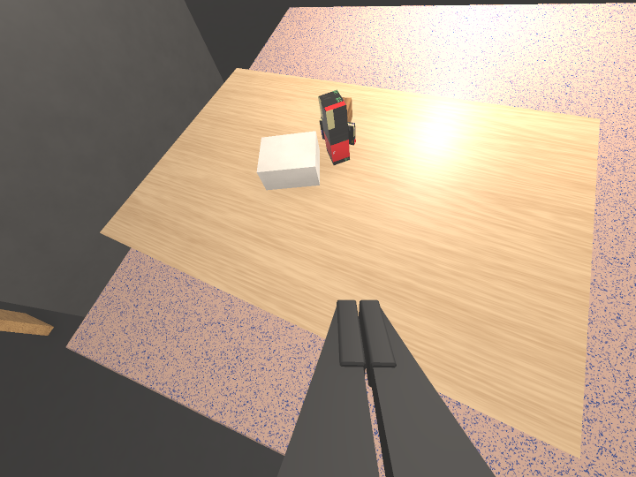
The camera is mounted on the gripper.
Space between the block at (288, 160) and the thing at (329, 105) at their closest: 1.1 cm
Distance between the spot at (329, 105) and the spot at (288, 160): 8.9 cm
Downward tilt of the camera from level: 62 degrees
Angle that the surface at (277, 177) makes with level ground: 90 degrees
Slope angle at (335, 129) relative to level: 90 degrees
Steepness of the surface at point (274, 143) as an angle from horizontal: 0 degrees
